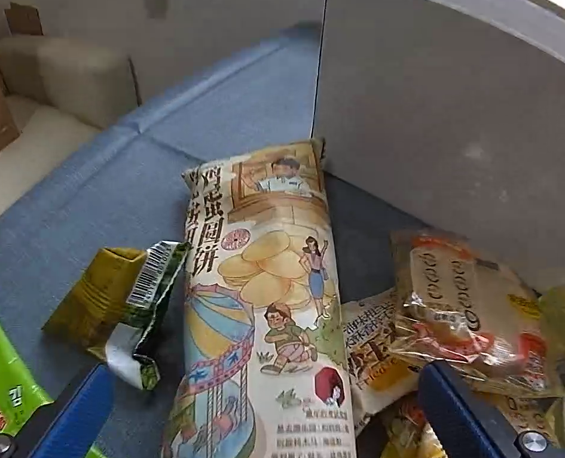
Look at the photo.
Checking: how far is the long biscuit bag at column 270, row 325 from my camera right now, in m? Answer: 0.106 metres
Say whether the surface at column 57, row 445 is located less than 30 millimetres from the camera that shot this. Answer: no
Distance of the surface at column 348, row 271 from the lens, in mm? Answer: 177 millimetres
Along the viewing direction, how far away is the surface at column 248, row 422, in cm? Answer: 8.5 centimetres
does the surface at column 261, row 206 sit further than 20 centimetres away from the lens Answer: no
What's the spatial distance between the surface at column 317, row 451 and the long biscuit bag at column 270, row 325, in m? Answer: 0.040 metres
